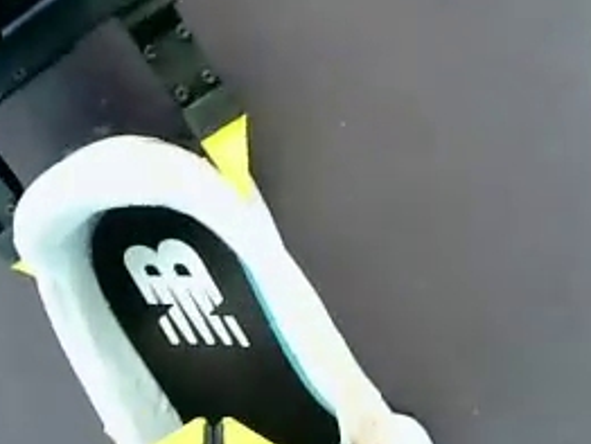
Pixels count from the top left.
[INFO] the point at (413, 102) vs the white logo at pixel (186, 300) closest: The white logo at pixel (186, 300).
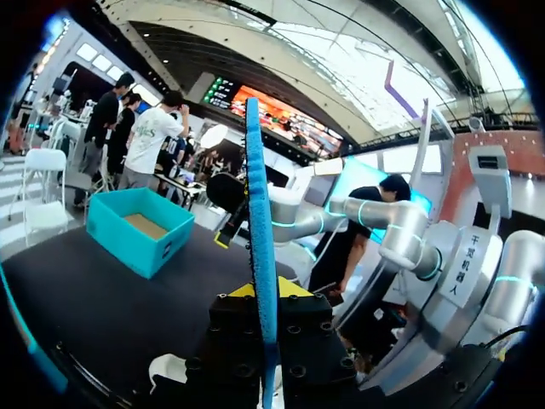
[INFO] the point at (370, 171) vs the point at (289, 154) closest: The point at (370, 171).
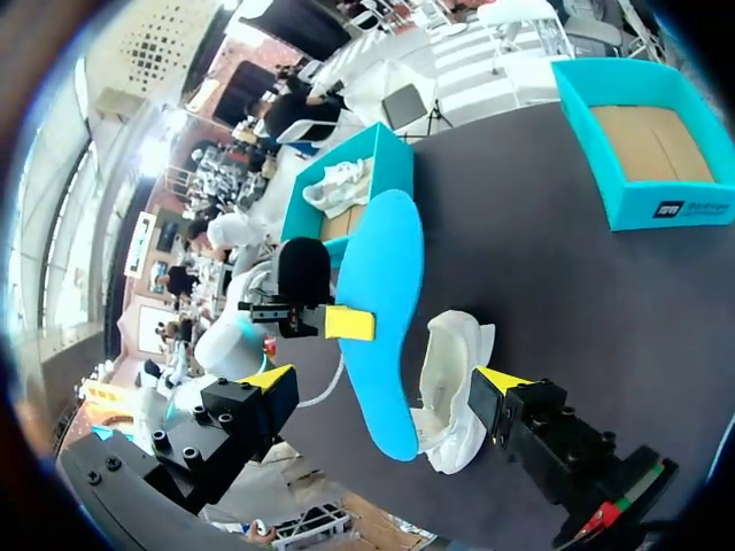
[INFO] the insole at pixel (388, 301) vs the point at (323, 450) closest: The insole at pixel (388, 301).
